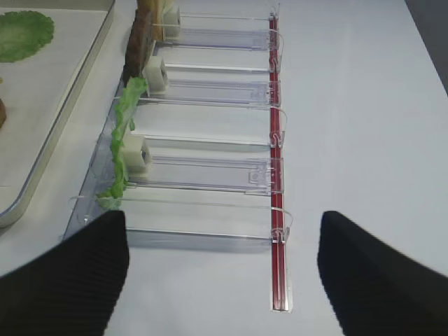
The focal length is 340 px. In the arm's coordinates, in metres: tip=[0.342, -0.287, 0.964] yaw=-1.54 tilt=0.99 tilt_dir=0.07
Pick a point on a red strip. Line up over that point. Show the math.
Red strip: at (278, 251)
Going straight down, the gripper lands at: (233, 317)
Error right in the picture ≈ 0.040 m
Error up in the picture ≈ 0.051 m
Picture right, in the arm's axes = (cos(yaw), sin(yaw)) = (cos(-1.54), sin(-1.54)) = (0.031, -1.000)
Picture up, in the arm's axes = (-sin(yaw), cos(yaw)) = (1.000, 0.031)
Move = error right × picture right + error up × picture up = 0.040 × (0.031, -1.000) + 0.051 × (1.000, 0.031) = (0.052, -0.038) m
Target = tip + move = (0.342, -0.287) + (0.052, -0.038) = (0.394, -0.325) m
Length of the move = √(0.052² + (-0.038)²) = 0.064 m
Already lined up (within 0.02 m)? 0.064 ≥ 0.02, so no
